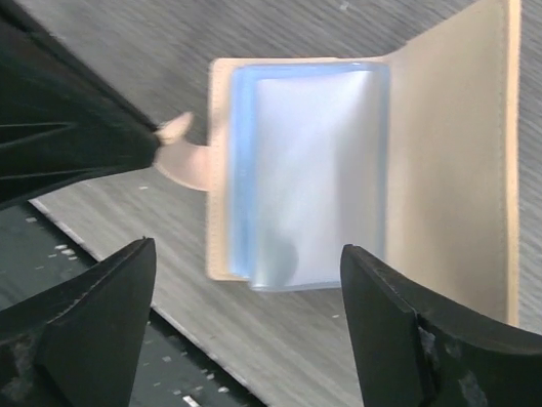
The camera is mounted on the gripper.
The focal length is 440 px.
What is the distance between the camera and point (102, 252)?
The depth is 23.3cm.
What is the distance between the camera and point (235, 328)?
The depth is 22.1cm.
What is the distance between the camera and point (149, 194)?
The depth is 22.5cm.
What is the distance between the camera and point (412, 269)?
The depth is 17.5cm.
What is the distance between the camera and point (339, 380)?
The depth is 21.3cm.
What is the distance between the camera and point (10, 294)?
The depth is 24.2cm.
